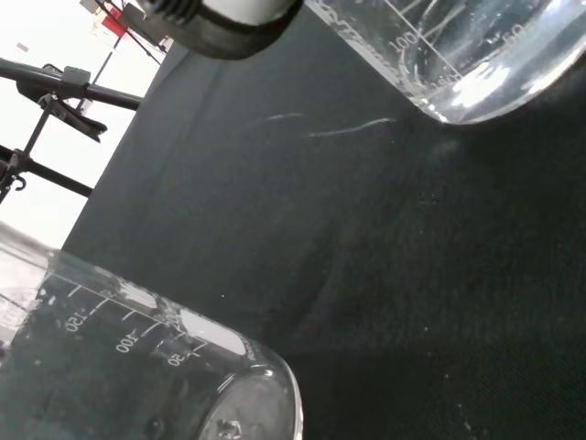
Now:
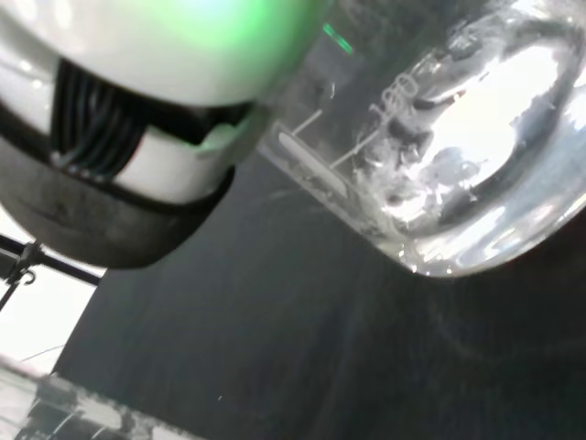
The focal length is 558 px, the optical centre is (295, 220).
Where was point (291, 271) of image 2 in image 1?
[289, 188]
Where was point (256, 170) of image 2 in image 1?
[254, 89]
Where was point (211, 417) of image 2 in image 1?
[214, 311]
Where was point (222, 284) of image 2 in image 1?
[222, 197]
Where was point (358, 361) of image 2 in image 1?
[348, 266]
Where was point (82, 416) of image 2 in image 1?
[126, 297]
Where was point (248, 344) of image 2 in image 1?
[248, 251]
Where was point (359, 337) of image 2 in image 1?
[350, 246]
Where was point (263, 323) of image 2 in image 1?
[262, 233]
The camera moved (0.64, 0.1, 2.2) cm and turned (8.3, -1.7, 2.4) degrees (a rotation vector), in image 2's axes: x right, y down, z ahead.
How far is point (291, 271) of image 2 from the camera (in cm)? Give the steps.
In image 1: (289, 188)
Lens distortion: small
Corrected for the turn = (289, 188) rotated by (-8.3, 1.7, -2.4) degrees = (306, 269)
Shift in x = 306 - 291 = 15 px
Pixels from centre = 306 - 295 = 11 px
Depth = (focal length × move right - pixels from centre × move ahead) / shift = (558 × 0.64 - 11 × 2.2) / 15 = (357.12 - 24.2) / 15 = 332.92 / 15 = 22.2 cm
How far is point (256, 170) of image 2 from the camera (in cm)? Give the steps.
In image 1: (254, 89)
Lens distortion: small
Corrected for the turn = (254, 89) rotated by (-8.3, 1.7, -2.4) degrees = (268, 174)
Shift in x = 268 - 256 = 12 px
Pixels from centre = 268 - 295 = -27 px
Depth = (focal length × move right - pixels from centre × move ahead) / shift = (558 × 0.64 - (-27) × 2.2) / 12 = (357.12 - (-59.4)) / 12 = 416.52 / 12 = 34.7 cm
